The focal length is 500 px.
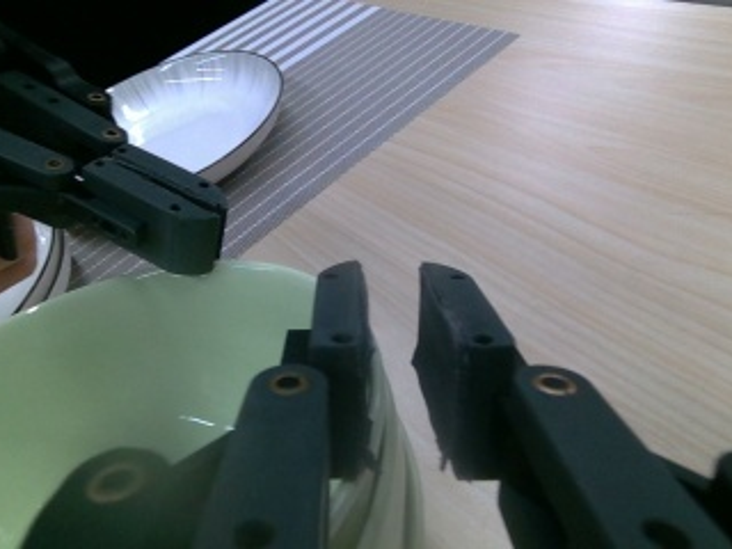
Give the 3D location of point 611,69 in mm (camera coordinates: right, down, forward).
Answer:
(160, -134, 329)

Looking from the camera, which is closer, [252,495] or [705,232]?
[252,495]

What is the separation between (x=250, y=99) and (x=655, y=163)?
0.280 meters

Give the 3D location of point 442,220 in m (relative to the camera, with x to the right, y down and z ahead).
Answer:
(0.041, -0.029, 0.270)

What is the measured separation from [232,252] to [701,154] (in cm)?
25.9

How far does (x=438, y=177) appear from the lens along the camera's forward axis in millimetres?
294

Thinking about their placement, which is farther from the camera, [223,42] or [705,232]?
[223,42]

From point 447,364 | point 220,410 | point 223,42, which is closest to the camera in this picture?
point 447,364

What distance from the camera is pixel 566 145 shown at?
11.41 inches

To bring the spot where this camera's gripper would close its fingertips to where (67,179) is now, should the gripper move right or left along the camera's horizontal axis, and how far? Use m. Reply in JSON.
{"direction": "left", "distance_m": 0.090}

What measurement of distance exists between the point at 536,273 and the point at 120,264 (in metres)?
0.241

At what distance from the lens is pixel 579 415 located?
0.211ft

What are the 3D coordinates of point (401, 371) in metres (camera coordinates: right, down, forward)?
(0.015, 0.042, 0.217)

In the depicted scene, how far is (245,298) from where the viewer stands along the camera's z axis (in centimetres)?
15.3

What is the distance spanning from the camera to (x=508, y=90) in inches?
13.29

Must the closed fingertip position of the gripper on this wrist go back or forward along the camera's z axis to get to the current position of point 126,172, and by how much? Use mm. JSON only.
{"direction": "forward", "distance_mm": 33}

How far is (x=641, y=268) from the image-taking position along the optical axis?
226 millimetres

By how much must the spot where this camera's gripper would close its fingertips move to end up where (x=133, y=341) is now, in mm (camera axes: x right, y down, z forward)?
(-84, 17, 53)

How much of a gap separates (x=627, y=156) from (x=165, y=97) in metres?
0.350

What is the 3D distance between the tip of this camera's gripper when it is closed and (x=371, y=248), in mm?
156

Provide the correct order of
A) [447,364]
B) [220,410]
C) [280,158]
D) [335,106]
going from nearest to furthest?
[447,364] → [220,410] → [280,158] → [335,106]

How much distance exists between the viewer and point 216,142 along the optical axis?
366 mm

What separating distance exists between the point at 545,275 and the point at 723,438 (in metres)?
0.091

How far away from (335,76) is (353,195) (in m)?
0.152

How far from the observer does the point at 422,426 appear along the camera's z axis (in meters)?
0.199

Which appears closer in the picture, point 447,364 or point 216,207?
point 447,364

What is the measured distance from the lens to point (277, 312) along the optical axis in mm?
146
